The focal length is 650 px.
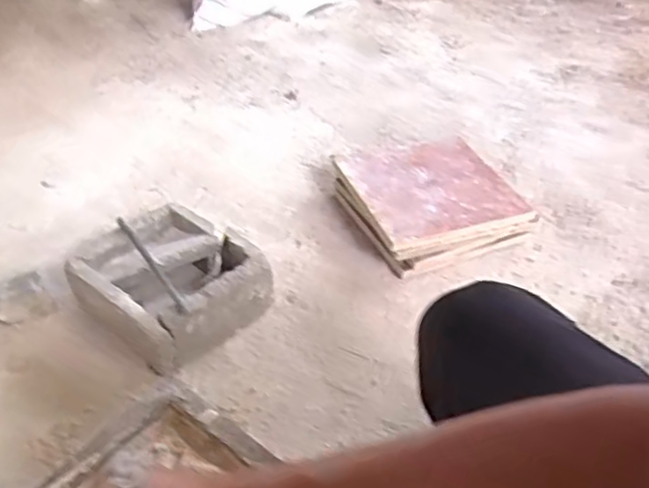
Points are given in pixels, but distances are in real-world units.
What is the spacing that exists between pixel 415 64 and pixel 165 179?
25.45 inches

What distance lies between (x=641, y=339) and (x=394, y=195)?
0.411 meters

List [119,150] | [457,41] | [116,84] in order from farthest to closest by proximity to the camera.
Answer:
[457,41], [116,84], [119,150]

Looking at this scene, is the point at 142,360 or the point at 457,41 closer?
the point at 142,360

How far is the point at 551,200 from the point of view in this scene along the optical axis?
113.1cm

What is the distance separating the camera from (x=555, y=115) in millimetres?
1326

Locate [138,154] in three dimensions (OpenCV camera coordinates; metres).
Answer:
(-0.337, -0.162, 1.173)

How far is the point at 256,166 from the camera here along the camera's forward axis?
117.6 cm

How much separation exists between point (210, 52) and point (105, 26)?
0.299 m

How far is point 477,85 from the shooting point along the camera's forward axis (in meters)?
1.409

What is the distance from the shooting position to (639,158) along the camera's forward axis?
1.215 m

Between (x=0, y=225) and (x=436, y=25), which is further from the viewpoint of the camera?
(x=436, y=25)

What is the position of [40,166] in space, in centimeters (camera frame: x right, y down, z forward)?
(-50.6, -13.9, 115.5)

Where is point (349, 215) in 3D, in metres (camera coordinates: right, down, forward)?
(0.041, -0.046, 1.048)

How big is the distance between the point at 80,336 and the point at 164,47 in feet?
2.768

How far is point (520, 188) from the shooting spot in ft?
3.793

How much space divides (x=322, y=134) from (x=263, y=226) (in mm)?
290

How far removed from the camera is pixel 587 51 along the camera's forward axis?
156.9 cm

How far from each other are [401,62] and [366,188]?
21.53 inches

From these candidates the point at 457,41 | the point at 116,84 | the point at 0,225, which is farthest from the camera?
the point at 457,41

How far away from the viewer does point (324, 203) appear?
1102 millimetres

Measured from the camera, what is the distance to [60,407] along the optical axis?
81.1 centimetres

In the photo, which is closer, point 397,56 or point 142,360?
point 142,360
